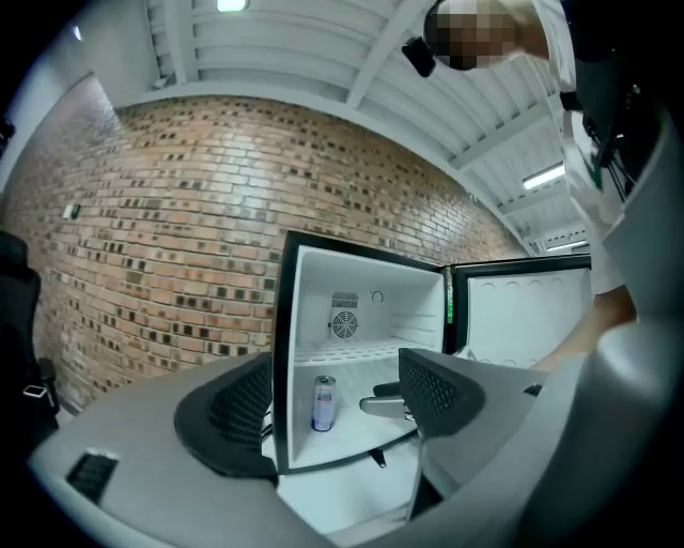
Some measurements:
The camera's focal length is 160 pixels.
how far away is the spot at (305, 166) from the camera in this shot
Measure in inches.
~32.4 inches
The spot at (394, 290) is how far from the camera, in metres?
~0.545 metres
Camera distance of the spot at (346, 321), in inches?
~18.9 inches
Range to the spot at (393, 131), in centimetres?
~122.6 centimetres
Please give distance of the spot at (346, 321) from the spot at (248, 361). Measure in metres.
~0.430 metres
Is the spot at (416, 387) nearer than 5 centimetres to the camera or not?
No
